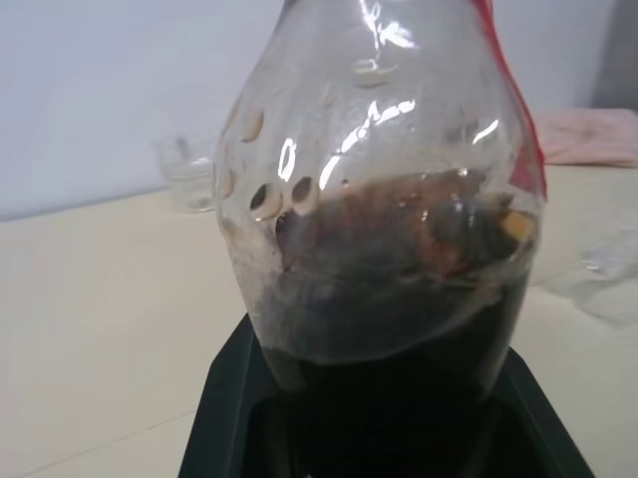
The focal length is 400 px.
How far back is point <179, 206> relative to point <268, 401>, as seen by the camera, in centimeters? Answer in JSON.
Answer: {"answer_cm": 41.7}
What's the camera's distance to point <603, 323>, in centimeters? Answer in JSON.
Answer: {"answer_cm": 25.7}
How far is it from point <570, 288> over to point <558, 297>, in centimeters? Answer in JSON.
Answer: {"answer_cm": 1.8}
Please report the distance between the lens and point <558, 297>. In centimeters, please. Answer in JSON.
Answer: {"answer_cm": 27.8}
